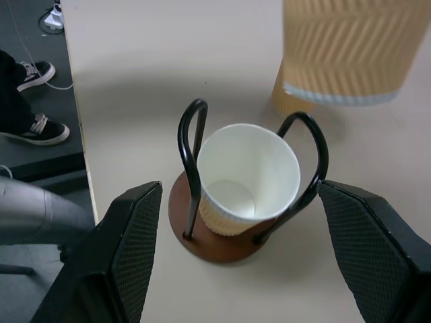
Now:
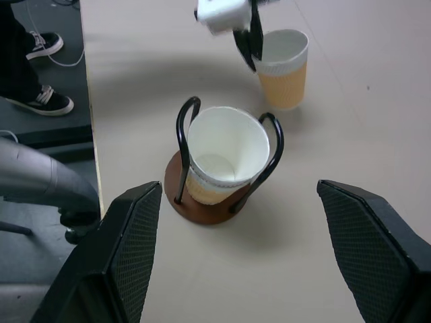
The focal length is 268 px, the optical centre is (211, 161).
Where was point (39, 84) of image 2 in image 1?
[32, 114]
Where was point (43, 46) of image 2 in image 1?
[35, 75]
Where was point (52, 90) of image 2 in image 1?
[46, 118]
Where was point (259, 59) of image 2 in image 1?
moved
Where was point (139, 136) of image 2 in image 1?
[135, 160]
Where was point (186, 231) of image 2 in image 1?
[203, 273]
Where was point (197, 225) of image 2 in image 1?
[215, 263]
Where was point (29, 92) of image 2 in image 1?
[23, 123]
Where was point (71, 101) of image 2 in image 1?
[66, 127]
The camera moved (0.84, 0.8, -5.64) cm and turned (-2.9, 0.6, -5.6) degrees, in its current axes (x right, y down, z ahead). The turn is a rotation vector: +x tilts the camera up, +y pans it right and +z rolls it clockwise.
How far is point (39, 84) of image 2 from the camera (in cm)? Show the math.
Match in image 1: (32, 114)
Lens distortion: small
Without the rotation = (32, 114) rotated by (2.9, -0.6, 5.6) degrees = (32, 82)
Disparity in x = 32 − 39 = -7 px, too small to triangulate
Depth by eye ≈ 111.5 cm
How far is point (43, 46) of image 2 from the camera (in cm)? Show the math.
Match in image 1: (35, 75)
Lens distortion: small
Without the rotation = (35, 75) rotated by (2.9, -0.6, 5.6) degrees = (38, 42)
Disparity in x = 38 − 43 = -5 px, too small to triangulate
Depth by eye ≈ 126.1 cm
